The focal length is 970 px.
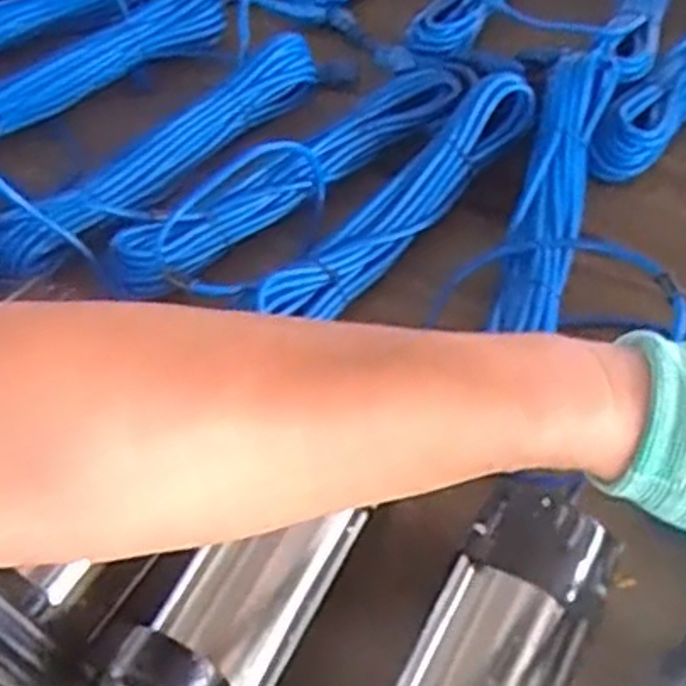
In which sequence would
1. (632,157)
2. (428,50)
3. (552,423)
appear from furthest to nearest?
(428,50) → (632,157) → (552,423)

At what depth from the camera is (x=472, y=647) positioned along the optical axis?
541 millimetres

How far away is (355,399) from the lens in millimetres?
334

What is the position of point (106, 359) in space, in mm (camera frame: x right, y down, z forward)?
(-85, 6, 350)

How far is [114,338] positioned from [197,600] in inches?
10.14

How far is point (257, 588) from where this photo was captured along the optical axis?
574 mm

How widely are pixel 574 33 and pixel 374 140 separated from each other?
0.230 m

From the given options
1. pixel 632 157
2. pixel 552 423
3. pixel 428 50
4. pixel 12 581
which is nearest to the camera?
pixel 552 423

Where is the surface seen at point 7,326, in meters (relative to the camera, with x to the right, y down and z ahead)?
(-0.119, -0.006, 0.345)

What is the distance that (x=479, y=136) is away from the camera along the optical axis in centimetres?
81.5

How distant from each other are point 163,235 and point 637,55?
0.458m

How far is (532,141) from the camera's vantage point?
82.0 cm

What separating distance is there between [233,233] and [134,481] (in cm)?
50.6

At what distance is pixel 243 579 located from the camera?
571mm

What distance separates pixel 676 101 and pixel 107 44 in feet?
1.762

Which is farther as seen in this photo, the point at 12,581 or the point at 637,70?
the point at 637,70

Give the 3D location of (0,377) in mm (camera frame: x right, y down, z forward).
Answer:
(-119, 12, 340)

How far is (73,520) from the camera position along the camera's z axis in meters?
0.341

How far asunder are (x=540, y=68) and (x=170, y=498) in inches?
27.40

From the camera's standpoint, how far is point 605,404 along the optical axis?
0.325 metres

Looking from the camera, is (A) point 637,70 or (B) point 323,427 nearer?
(B) point 323,427

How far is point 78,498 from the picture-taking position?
332 millimetres

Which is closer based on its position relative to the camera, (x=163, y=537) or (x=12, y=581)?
(x=163, y=537)
